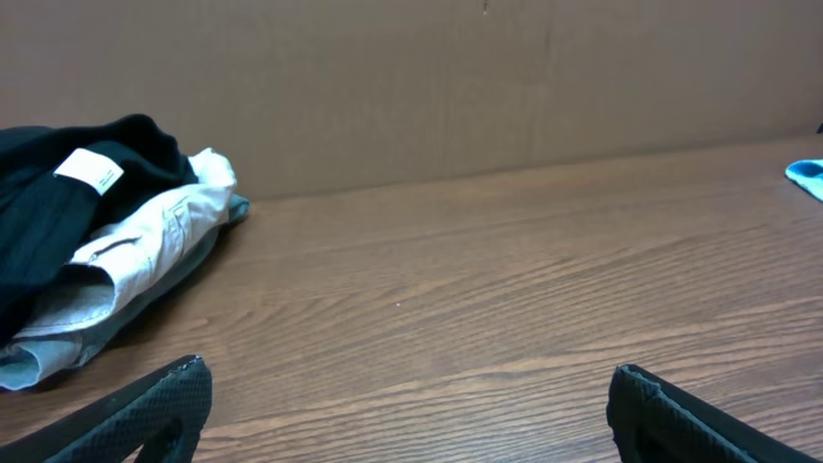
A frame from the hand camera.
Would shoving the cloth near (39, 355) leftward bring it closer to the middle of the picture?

No

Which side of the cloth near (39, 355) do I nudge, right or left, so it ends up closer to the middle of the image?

Left

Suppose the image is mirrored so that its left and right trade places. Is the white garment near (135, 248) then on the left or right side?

Right

